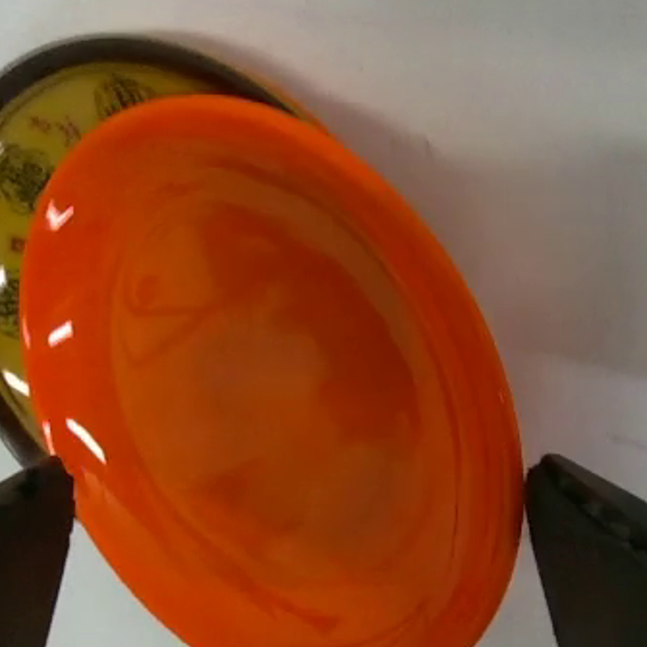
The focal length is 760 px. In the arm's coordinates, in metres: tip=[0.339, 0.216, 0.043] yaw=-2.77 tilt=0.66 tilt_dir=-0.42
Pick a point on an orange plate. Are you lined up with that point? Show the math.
Orange plate: at (281, 396)
Spot straight below the gripper: (364, 402)
Gap right in the image: about -0.023 m
Gap up in the image: about -0.003 m
Image right, in the arm's axes = (cos(yaw), sin(yaw)) = (cos(-2.77), sin(-2.77)) = (-0.932, -0.363)
Image up, in the arm's axes = (-sin(yaw), cos(yaw)) = (0.363, -0.932)
Move = gap right * image right + gap up * image up = -0.023 * (-0.932, -0.363) + (-0.003) * (0.363, -0.932) = (0.020, 0.011) m
Goal = tip + move = (0.339, 0.216) + (0.020, 0.011) = (0.359, 0.227) m
Distance to move = sqrt(0.020^2 + 0.011^2) = 0.023 m
Lined up (within 0.02 m)? 0.023 >= 0.02, so no
